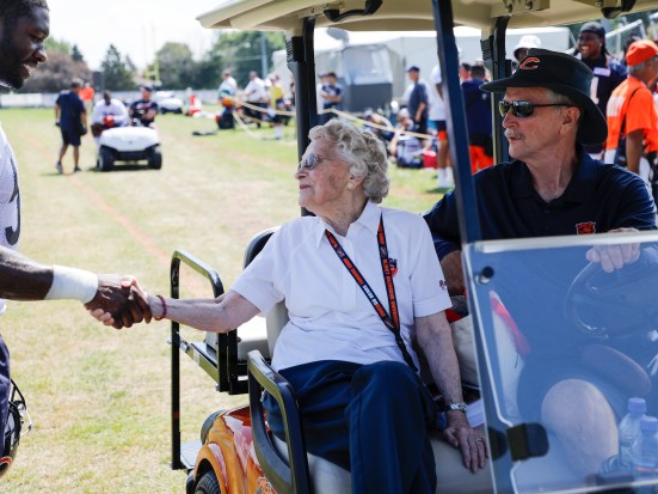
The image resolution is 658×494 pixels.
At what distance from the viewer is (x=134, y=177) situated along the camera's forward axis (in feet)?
55.2

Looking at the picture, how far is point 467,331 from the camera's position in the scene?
2989 mm

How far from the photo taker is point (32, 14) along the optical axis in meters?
2.50

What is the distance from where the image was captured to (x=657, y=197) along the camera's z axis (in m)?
8.72

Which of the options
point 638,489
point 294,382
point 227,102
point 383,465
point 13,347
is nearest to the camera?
point 638,489

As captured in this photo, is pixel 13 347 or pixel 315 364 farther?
pixel 13 347

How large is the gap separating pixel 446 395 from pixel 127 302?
1.01 meters

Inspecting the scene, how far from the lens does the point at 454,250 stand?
326 centimetres

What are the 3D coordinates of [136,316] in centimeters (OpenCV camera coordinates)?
(-59, 21, 284)

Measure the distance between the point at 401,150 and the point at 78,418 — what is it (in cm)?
1167

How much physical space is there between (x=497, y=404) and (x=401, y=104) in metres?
21.6

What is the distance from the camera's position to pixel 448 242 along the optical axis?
330 centimetres

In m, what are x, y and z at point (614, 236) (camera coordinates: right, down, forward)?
(0.63, -0.02, 2.05)

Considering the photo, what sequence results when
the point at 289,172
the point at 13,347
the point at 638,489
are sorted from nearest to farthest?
the point at 638,489, the point at 13,347, the point at 289,172

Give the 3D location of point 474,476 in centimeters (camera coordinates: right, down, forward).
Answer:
(40, 62, 251)

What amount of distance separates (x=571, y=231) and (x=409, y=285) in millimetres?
565

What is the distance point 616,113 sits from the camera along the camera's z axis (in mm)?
7582

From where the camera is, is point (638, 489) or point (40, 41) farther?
point (40, 41)

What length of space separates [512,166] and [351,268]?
2.42 feet

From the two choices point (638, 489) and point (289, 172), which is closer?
point (638, 489)

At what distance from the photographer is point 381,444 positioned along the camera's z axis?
2.29 meters

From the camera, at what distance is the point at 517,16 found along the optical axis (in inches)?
138

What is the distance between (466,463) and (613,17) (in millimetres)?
1541
